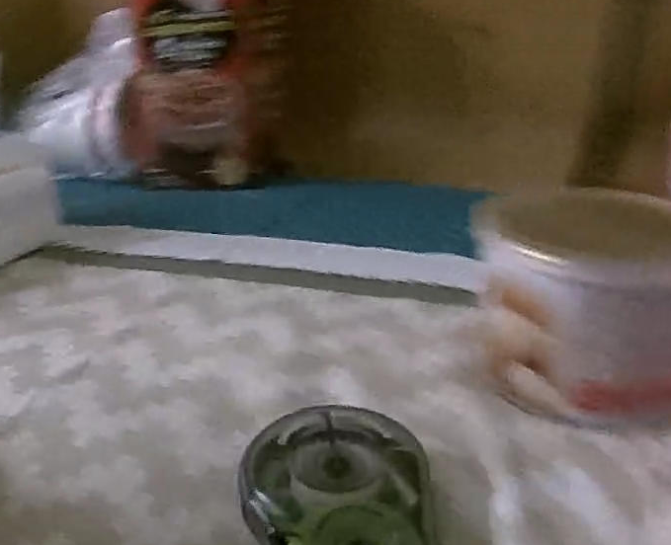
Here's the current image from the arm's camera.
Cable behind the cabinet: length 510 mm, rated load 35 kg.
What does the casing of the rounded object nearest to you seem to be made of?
It seems to be made of see-through plastic.
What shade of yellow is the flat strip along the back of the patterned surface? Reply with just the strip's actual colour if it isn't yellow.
Blue
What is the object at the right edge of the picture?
A round tin can
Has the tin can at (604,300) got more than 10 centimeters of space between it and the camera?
Yes
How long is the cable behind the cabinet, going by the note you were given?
510 mm
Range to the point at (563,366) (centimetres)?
Around 21.0 centimeters
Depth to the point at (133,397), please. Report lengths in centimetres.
Around 23.7 centimeters
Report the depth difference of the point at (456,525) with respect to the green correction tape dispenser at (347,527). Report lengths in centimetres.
Around 4.1 centimeters
